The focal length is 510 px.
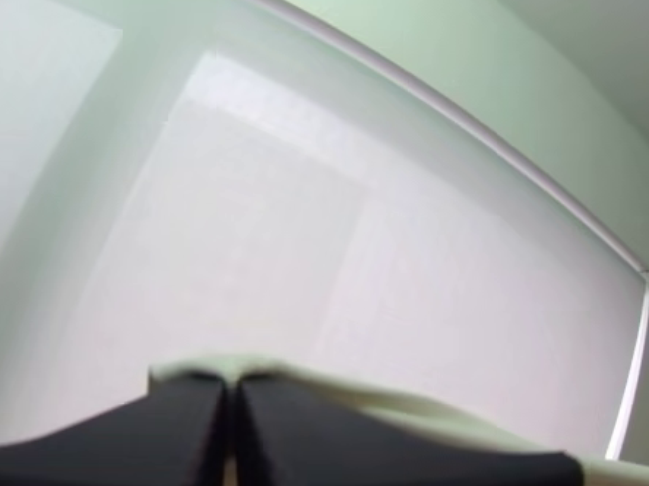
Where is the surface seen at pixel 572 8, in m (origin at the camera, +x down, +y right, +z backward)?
(-0.631, 0.712, -1.162)

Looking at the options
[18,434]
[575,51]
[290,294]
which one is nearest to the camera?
[18,434]

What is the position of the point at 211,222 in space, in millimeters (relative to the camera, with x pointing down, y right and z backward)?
(-31, -170, -744)

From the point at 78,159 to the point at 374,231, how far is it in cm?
49.3

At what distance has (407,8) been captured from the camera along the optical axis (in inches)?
40.42

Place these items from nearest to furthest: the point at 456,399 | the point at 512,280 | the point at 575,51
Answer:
the point at 456,399, the point at 512,280, the point at 575,51

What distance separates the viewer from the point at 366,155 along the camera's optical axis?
882 millimetres

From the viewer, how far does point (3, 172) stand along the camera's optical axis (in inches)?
24.64

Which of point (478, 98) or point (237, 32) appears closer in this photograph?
point (237, 32)

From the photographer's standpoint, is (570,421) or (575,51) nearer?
(570,421)

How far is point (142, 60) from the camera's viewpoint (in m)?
0.75

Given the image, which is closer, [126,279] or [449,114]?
[126,279]

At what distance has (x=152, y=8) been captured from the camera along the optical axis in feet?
2.56

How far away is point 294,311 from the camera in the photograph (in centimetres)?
76.9

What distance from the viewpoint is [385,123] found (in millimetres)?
918

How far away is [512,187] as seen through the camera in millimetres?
1026

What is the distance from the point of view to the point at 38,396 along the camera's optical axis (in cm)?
59.2

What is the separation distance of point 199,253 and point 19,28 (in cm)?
49.4

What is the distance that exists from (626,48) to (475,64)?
1.888ft

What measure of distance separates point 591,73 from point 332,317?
3.744 feet

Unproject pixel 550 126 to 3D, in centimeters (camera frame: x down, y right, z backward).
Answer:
(-28.5, 57.4, -115.0)

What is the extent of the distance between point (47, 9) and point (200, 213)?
45.5 centimetres

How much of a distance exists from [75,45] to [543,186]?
3.254 feet
